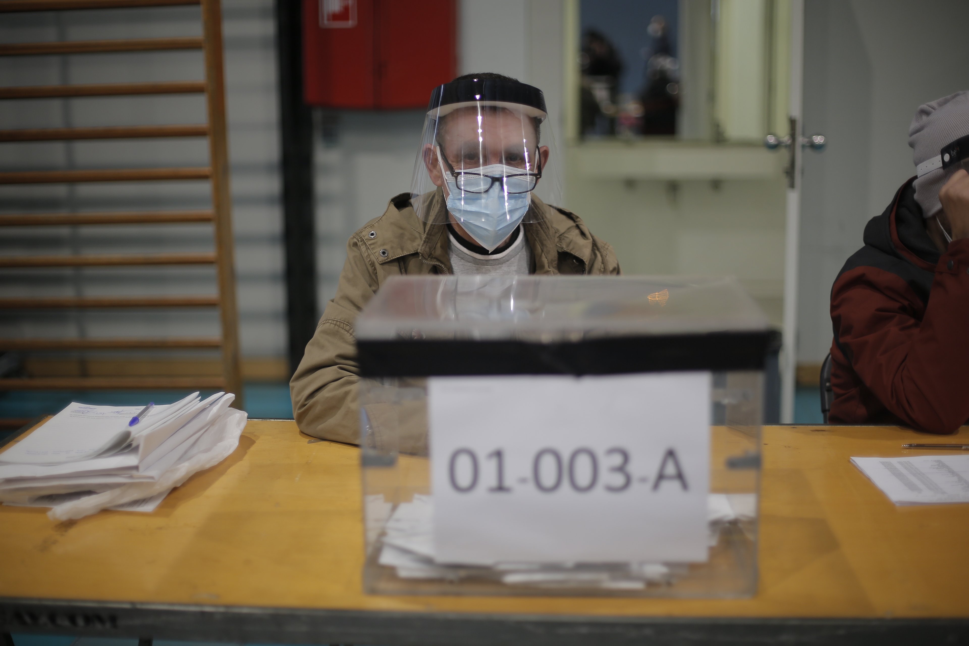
| breadth of the transparent plastic face shield at (484, 156) (meters) | 0.22 |
| the transparent acrylic ballot box at (561, 436) span across (meters) | 0.39 |
| the eyeglasses at (488, 181) max extent (meters) | 0.14 |
| deeper object, the blue surgical mask at (487, 207) vs the transparent acrylic ballot box at (561, 436) | blue surgical mask |
